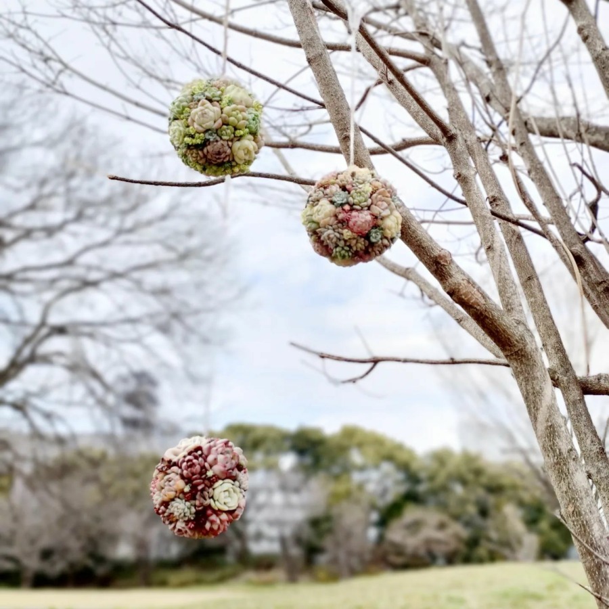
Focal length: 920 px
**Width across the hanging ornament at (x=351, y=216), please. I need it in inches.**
4.4

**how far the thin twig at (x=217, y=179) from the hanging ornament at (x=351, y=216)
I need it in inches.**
10.0

